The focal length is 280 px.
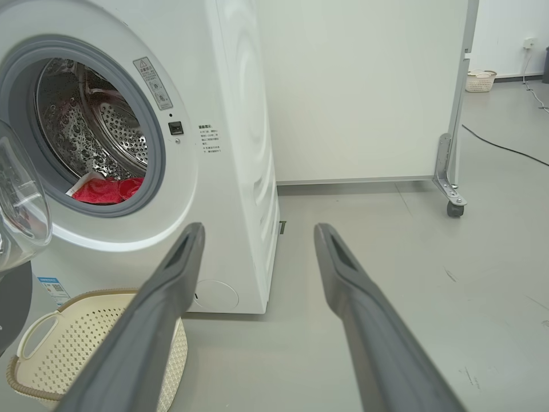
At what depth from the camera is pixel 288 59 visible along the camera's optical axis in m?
0.857

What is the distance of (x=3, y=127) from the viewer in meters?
0.370

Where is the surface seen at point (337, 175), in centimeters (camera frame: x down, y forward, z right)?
(-11.1, 104.9, 22.4)

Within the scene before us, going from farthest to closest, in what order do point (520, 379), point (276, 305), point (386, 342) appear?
point (276, 305) → point (520, 379) → point (386, 342)

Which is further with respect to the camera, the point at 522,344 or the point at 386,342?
the point at 522,344

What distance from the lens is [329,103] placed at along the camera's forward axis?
91.5 centimetres

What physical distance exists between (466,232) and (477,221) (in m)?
0.074

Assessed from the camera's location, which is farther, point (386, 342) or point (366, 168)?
point (366, 168)

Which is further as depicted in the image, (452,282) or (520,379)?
(452,282)

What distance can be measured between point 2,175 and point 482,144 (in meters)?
1.668

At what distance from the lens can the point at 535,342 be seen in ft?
1.763

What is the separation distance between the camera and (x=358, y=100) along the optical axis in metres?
0.902

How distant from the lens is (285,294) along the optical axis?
699mm

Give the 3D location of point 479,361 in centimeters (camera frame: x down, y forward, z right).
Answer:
(27.3, 52.1, 36.0)

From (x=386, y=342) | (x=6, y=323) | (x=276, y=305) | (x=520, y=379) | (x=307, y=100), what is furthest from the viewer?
(x=307, y=100)

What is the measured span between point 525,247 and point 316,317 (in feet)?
1.888

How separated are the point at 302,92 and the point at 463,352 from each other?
0.767m

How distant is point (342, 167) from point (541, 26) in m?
2.346

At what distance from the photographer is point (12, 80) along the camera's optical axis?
40.9 cm

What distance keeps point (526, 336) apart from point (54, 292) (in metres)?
1.024

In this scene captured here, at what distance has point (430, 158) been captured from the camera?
97.8cm

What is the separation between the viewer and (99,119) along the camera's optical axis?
68.5 cm

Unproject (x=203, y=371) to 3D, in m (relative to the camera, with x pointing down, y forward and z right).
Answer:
(0.322, 0.542, -0.138)
